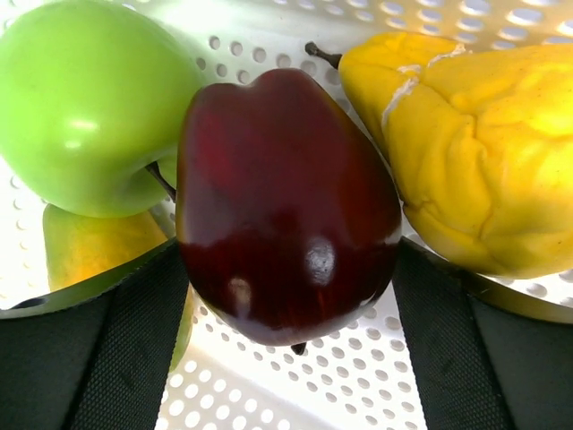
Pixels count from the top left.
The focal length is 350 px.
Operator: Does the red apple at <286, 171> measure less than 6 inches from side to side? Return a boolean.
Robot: True
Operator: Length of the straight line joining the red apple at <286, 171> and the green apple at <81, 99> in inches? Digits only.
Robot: 2.8
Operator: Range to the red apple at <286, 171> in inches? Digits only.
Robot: 3.7
